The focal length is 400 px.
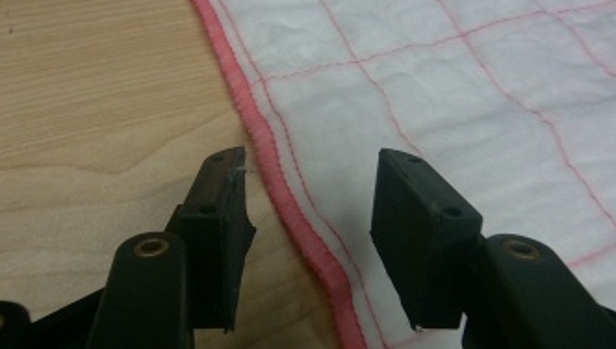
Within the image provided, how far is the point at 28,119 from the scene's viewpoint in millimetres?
122

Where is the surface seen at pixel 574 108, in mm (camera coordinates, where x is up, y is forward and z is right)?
(24, 156, 98)

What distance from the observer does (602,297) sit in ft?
0.41

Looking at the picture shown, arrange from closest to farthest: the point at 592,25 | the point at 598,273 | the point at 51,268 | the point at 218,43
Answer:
the point at 51,268
the point at 598,273
the point at 218,43
the point at 592,25

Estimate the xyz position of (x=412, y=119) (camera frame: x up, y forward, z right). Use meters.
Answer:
(0.019, 0.143, 0.036)

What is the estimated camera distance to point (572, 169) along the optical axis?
0.14 m

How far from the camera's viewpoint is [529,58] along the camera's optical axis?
16.5cm

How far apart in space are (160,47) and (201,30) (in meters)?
0.02

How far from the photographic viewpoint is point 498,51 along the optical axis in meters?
0.17

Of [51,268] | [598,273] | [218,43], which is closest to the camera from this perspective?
[51,268]

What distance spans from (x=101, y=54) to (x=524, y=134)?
15.2 centimetres

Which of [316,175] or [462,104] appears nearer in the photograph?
[316,175]

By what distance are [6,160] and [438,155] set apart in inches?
5.40

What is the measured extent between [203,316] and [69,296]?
0.162 feet

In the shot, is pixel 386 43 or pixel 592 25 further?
pixel 592 25

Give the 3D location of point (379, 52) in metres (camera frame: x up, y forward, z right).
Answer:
(0.046, 0.156, 0.027)

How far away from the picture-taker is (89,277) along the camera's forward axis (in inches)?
4.09

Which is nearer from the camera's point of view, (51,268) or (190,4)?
(51,268)

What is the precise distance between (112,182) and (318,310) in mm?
71

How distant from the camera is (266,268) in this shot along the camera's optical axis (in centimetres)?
11.2

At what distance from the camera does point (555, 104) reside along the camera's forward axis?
0.512 ft

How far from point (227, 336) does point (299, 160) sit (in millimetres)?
56

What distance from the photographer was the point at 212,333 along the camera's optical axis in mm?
103
